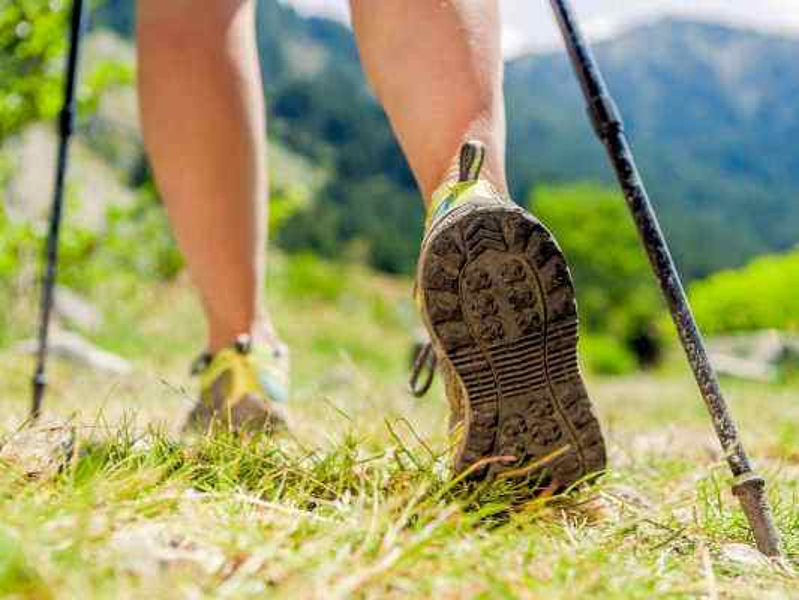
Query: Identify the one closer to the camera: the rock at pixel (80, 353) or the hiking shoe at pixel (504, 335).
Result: the hiking shoe
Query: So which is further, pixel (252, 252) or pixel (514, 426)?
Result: pixel (252, 252)
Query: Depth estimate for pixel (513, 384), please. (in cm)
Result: approx. 89.1 cm
